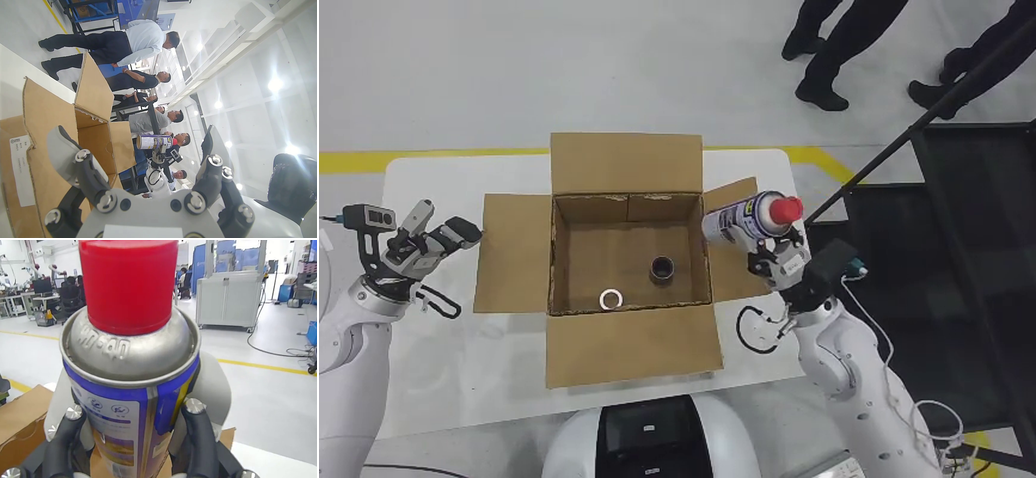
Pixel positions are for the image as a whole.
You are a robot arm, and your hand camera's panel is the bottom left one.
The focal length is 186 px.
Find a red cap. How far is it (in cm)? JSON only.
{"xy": [127, 285], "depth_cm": 6.0}
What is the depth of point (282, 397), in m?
1.48
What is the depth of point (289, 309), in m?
3.94
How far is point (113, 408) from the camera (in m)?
0.08
